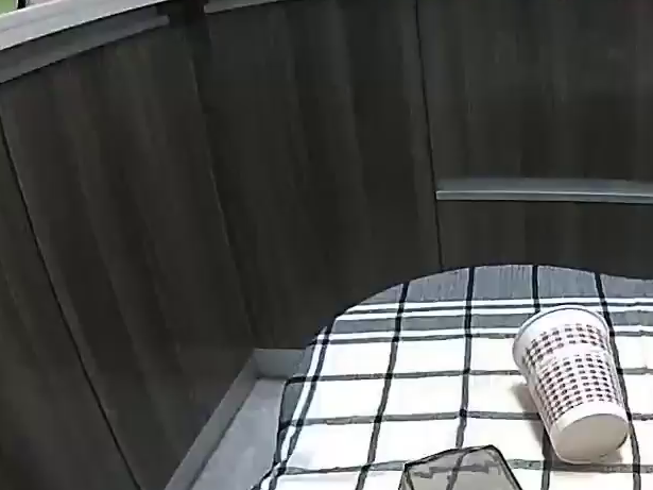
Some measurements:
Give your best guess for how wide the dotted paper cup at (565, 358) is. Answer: Around 59 millimetres across.
